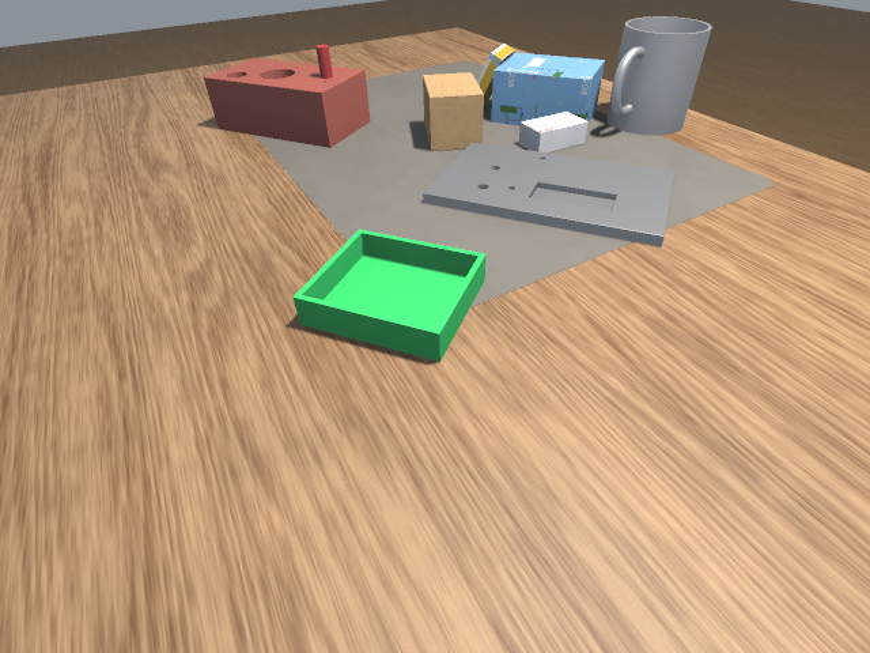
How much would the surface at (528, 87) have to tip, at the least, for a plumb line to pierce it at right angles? About 90°.
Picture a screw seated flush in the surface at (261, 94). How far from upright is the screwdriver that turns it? About 90°.
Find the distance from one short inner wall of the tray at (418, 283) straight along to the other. About 0.090 m.
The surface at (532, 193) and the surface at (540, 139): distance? About 0.099 m.
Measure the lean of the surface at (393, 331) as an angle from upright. About 0°.
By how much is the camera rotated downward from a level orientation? About 41°.
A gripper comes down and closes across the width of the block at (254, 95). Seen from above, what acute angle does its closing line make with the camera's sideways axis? About 64°.
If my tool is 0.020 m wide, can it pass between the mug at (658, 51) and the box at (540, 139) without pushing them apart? Yes.
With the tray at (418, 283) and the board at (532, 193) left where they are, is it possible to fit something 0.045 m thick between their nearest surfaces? Yes.
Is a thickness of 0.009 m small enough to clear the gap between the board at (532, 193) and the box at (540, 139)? Yes.
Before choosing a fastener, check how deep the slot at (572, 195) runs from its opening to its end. About 0.005 m.
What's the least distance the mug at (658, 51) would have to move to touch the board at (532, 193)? About 0.083 m.
